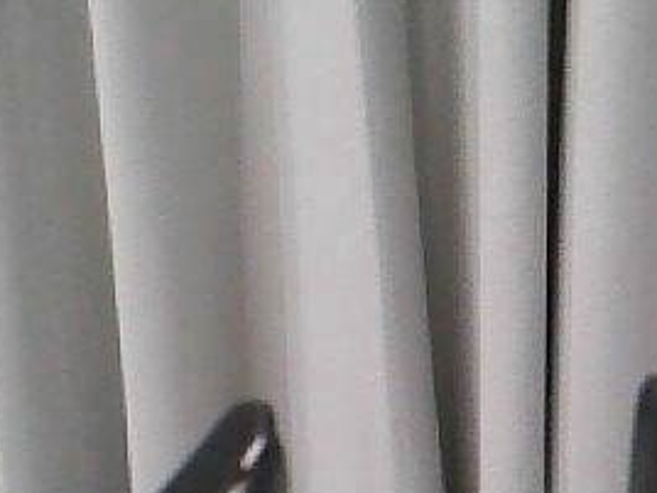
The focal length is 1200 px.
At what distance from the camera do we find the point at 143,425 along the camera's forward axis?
715 millimetres

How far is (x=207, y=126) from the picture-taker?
2.298 ft

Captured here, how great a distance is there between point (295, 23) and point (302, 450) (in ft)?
0.82

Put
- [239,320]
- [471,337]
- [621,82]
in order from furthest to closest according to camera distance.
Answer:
[239,320], [471,337], [621,82]

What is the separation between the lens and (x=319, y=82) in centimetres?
66.0

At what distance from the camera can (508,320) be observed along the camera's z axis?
2.173ft

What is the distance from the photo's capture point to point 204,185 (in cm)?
70.6

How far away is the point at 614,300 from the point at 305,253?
17.6 cm

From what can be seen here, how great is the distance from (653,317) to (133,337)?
29.1cm

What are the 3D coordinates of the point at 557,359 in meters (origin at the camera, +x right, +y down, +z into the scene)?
(0.128, 0.063, 0.670)

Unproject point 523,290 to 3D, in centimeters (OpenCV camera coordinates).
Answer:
(10.7, 2.4, 65.8)

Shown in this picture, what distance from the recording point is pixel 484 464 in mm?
689

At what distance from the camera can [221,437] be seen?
10.5 cm

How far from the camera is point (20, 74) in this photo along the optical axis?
0.71 m

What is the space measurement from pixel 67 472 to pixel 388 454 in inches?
8.24

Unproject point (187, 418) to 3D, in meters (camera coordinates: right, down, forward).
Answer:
(-0.081, 0.098, 0.723)

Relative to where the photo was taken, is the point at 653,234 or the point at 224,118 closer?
the point at 653,234

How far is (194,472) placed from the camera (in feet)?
0.32

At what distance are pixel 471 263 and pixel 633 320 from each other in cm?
9.4

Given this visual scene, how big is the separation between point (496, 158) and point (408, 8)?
0.319ft

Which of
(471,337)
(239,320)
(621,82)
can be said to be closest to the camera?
(621,82)

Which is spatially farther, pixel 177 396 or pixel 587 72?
pixel 177 396
